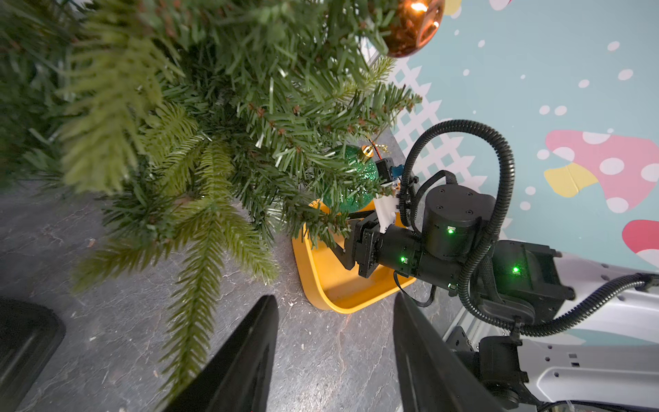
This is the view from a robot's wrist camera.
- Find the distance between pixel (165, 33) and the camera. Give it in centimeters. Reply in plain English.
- The distance between the lens and pixel (165, 33) is 6.5 cm.
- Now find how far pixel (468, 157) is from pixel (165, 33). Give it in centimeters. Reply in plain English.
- distance from pixel (165, 33) to pixel (468, 157) is roughly 74.0 cm
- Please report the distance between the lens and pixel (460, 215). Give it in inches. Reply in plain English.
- Seen from the camera, pixel (460, 215) lies at a depth of 9.0 in.
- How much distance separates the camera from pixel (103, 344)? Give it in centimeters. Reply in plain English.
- Pixel (103, 344) has a depth from the camera of 22.0 cm.
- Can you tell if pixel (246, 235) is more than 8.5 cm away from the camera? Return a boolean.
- true
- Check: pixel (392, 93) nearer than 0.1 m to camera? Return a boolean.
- false
